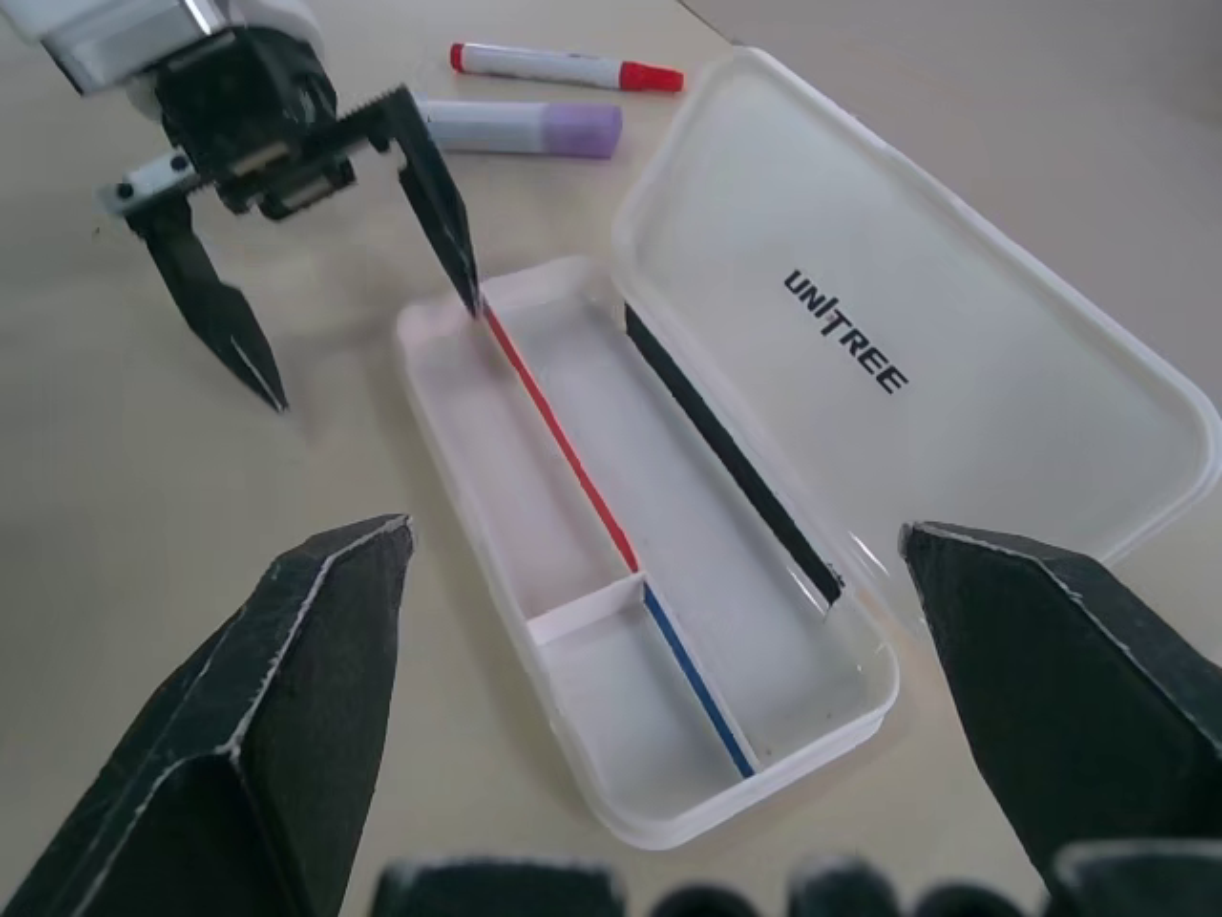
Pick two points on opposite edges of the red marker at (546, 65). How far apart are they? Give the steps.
Physical span ≈ 12.7 cm
Edges: (450, 55), (682, 81)
Apparent span = √((682 − 450)² + (81 − 55)²) = 233 px
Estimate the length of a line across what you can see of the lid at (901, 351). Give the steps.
Physical span ≈ 9.2 cm
Edges: (783, 502), (996, 232)
Apparent span = √((996 − 783)² + (502 − 232)²) = 344 px
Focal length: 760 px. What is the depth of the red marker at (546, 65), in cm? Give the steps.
Distance from the camera = focal length × physical span / apparent span = 760 × 12.7 / 233 = 41.4 cm
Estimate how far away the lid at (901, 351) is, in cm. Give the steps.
Distance from the camera = focal length × physical span / apparent span = 760 × 9.2 / 344 = 20.3 cm
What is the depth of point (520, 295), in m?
0.294
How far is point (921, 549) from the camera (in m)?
0.096
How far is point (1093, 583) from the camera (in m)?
0.071
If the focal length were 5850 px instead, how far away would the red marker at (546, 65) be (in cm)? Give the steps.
Distance from the camera = focal length × physical span / apparent span = 5850 × 12.7 / 233 = 318.9 cm
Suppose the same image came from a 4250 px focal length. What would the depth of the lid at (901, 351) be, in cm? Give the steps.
Distance from the camera = focal length × physical span / apparent span = 4250 × 9.2 / 344 = 113.7 cm
